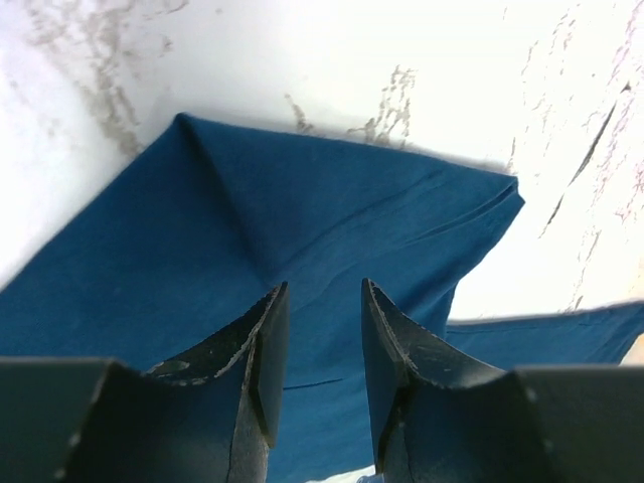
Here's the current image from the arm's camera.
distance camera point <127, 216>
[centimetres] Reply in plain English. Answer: From the lens, point <127, 216> is about 12.8 cm away.
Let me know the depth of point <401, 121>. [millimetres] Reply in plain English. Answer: The camera is separated from point <401, 121> by 163 mm.
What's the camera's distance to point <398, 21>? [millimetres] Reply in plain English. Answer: Point <398, 21> has a depth from the camera of 143 mm.
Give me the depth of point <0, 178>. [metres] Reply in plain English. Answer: Seen from the camera, point <0, 178> lies at a depth of 0.109 m.
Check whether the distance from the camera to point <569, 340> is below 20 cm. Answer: nope
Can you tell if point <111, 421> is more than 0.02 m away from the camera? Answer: yep
